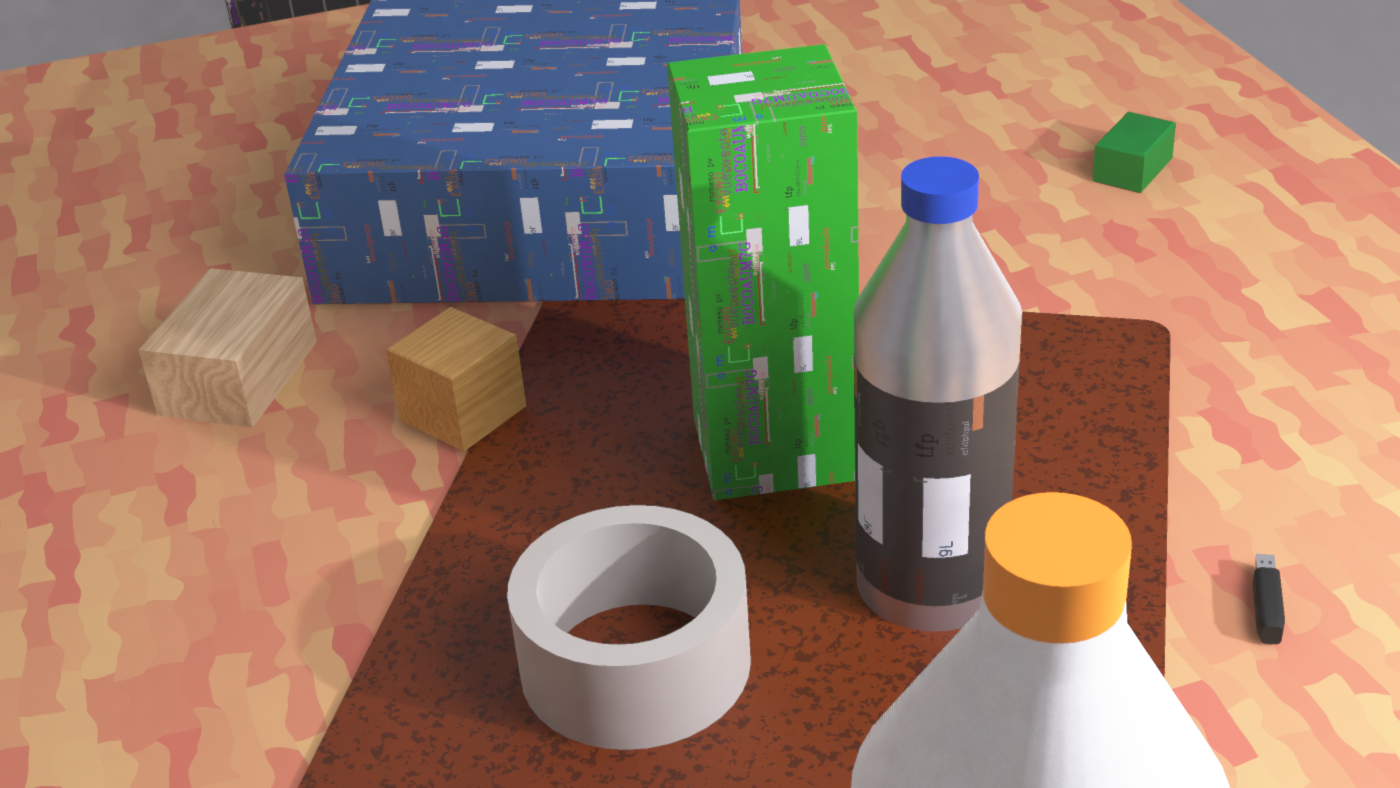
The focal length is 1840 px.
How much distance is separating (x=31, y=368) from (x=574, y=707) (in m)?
0.441

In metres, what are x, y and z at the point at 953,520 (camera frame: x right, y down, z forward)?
(0.106, 0.053, 0.771)

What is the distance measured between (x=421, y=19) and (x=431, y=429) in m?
0.334

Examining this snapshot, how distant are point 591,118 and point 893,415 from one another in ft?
1.178

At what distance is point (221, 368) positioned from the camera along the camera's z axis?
946mm

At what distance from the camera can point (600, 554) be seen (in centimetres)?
81.3

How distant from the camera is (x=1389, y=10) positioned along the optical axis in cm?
305.9

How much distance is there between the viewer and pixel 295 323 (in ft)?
3.281

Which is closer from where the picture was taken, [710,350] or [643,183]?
[710,350]

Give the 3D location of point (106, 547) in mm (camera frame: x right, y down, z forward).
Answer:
(-288, 74, 893)

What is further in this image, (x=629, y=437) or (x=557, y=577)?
(x=629, y=437)

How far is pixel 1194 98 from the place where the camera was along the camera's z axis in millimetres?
1198

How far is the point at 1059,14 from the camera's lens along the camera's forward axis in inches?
51.63

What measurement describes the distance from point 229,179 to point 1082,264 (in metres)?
0.543

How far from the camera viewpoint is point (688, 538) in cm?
79.7

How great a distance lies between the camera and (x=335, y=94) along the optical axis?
1.078m

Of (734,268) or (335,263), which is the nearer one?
(734,268)
